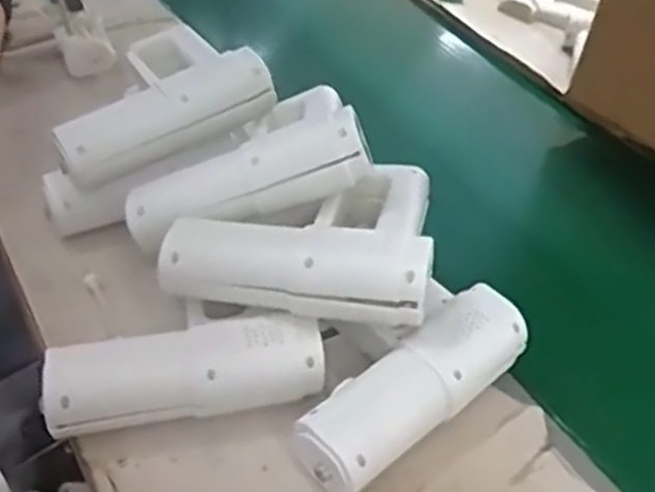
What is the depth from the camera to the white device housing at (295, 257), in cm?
65.7
